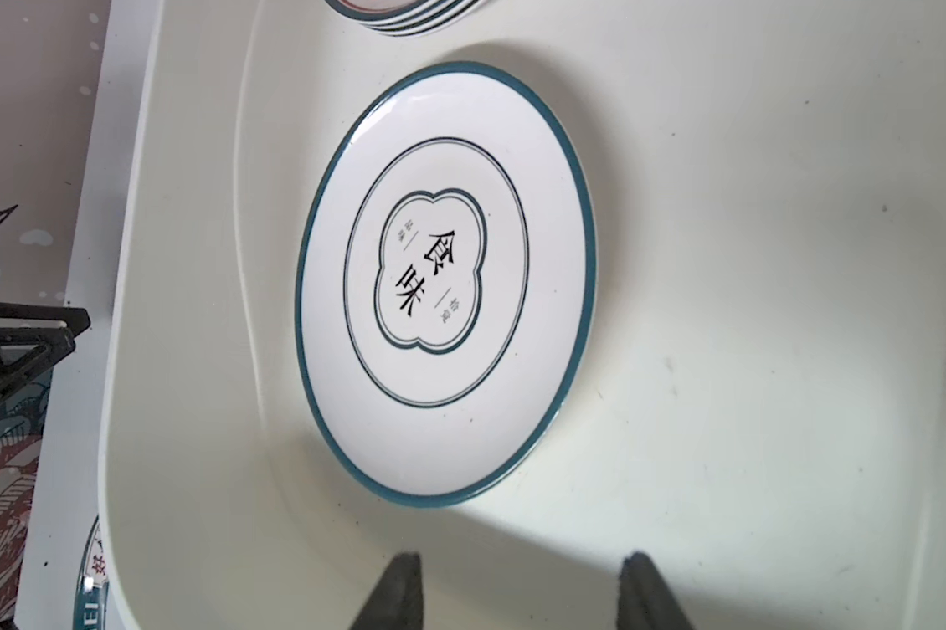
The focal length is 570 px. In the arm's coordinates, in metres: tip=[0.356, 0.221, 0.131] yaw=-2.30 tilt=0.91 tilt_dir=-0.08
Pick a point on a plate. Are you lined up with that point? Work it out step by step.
Plate: at (446, 254)
Spot straight below the gripper: (724, 486)
Offset right in the image ≈ -0.115 m
Offset up in the image ≈ 0.085 m
Image right, in the arm's axes = (cos(yaw), sin(yaw)) = (cos(-2.30), sin(-2.30)) = (-0.666, -0.746)
Image up, in the arm's axes = (-sin(yaw), cos(yaw)) = (0.746, -0.666)
Move = offset right × image right + offset up × image up = -0.115 × (-0.666, -0.746) + 0.085 × (0.746, -0.666) = (0.140, 0.029) m
Target = tip + move = (0.356, 0.221) + (0.140, 0.029) = (0.496, 0.250) m
Distance to move = √(0.140² + 0.029²) = 0.143 m
Lined up (within 0.02 m)? 0.143 ≥ 0.02, so no
